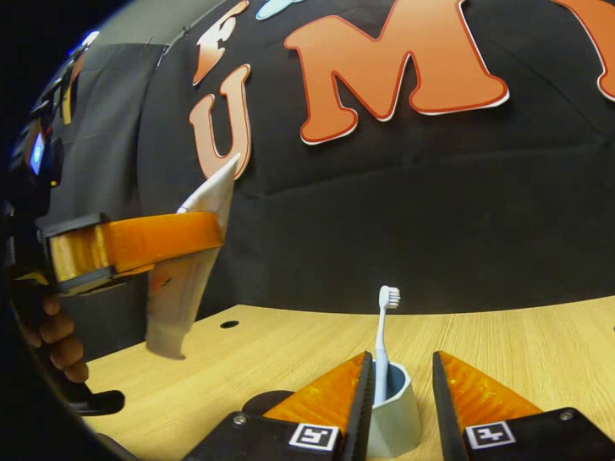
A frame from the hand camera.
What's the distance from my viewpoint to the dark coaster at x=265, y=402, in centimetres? 29.7
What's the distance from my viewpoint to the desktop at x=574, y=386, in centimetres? 13.1
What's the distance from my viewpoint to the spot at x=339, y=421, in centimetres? 8.0
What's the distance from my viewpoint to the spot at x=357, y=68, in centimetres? 37.5
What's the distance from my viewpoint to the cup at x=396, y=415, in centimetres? 15.0
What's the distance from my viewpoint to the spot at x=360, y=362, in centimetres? 13.4
